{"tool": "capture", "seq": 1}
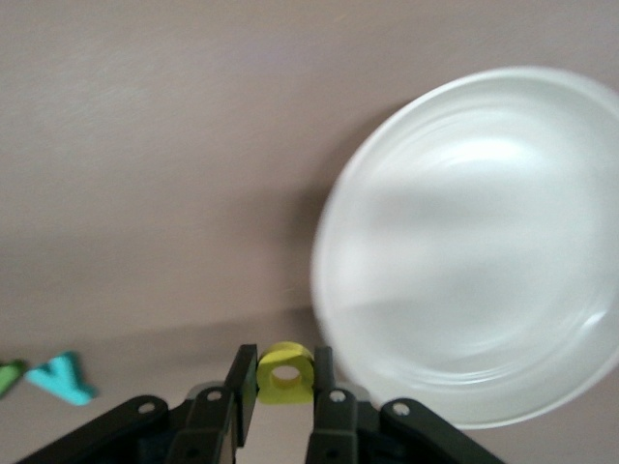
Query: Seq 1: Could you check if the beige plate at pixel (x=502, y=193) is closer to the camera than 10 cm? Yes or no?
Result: No.
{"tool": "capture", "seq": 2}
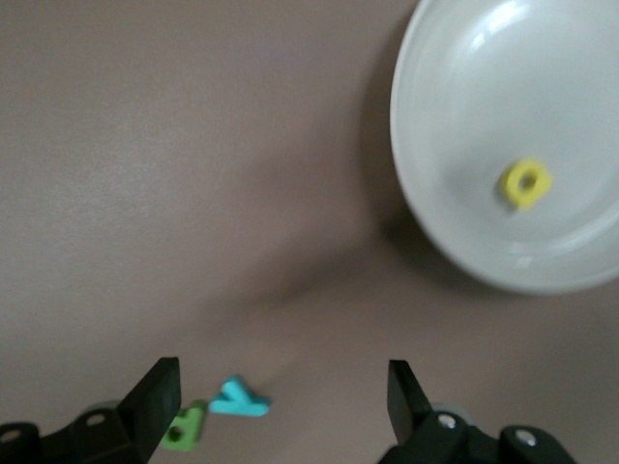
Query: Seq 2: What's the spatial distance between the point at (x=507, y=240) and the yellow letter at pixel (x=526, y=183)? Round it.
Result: Around 4 cm.
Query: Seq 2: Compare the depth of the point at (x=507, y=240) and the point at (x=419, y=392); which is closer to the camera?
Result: The point at (x=419, y=392).
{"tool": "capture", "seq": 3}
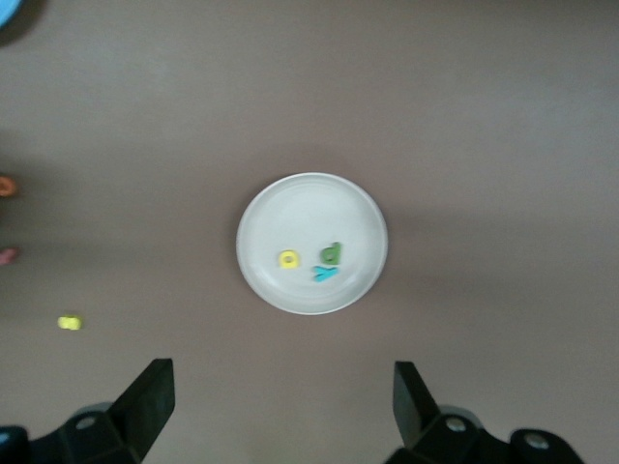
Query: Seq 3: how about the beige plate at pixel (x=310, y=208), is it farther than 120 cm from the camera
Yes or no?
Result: No.
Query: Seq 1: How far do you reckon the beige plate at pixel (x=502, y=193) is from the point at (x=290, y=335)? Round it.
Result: Around 15 cm.
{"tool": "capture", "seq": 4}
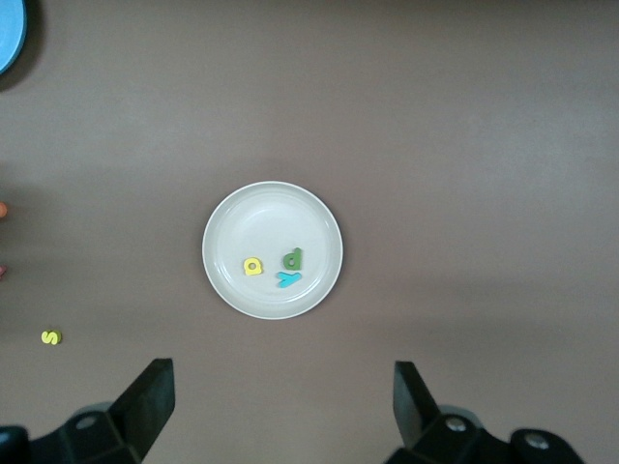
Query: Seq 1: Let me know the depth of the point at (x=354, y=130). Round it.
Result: Around 20 cm.
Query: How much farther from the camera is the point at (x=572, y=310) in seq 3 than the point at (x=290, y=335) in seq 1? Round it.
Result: 35 cm.
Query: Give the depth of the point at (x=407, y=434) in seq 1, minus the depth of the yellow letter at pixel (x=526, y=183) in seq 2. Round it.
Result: -12 cm.
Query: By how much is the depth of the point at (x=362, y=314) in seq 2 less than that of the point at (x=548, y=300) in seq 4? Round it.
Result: 32 cm.
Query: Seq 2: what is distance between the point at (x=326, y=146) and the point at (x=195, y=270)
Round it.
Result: Around 11 cm.
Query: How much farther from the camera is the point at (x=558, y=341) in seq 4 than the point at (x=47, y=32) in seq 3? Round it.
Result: 12 cm.
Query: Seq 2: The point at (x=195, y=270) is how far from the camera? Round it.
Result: Around 22 cm.
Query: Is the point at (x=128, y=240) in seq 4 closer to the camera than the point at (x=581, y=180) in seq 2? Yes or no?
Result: No.
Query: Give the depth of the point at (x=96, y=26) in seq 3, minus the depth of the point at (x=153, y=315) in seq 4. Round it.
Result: -12 cm.
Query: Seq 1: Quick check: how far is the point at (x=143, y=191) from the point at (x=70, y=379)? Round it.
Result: Around 12 cm.
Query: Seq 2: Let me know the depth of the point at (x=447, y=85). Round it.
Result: Around 21 cm.
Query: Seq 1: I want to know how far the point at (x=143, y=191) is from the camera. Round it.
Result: Around 20 cm.
